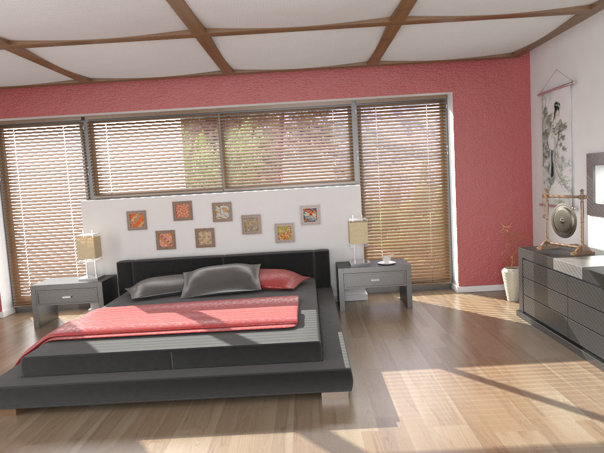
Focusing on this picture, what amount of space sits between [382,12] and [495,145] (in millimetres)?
2505

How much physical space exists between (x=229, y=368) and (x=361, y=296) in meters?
2.55

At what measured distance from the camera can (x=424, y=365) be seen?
11.6 ft

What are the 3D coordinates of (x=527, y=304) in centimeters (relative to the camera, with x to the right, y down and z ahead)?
(189, 66, 438)

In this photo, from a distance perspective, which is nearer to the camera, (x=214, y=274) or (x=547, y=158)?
(x=214, y=274)

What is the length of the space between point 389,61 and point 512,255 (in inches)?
94.7

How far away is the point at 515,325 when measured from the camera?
4.29 m

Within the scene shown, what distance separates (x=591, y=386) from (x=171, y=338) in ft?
8.43

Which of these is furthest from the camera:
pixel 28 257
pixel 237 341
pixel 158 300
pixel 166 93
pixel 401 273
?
pixel 28 257

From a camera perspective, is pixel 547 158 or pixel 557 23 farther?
pixel 547 158

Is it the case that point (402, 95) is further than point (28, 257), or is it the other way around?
point (28, 257)

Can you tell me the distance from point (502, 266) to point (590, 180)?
1499mm

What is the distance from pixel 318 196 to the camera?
5394mm

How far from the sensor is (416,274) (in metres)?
5.75

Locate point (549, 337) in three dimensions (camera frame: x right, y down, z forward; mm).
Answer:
(1874, 837, 3961)

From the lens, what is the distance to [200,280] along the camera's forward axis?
4.68 meters

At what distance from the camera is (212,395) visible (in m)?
3.06

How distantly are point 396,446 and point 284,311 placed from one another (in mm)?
1457

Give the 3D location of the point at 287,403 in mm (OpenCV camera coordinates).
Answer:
(-84, 1033, 3050)

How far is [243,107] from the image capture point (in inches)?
219

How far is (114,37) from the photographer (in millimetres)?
3684

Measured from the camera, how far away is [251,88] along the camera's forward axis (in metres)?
5.40

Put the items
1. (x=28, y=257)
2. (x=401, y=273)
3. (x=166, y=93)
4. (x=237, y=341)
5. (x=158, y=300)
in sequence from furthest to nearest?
(x=28, y=257) > (x=166, y=93) > (x=401, y=273) > (x=158, y=300) > (x=237, y=341)
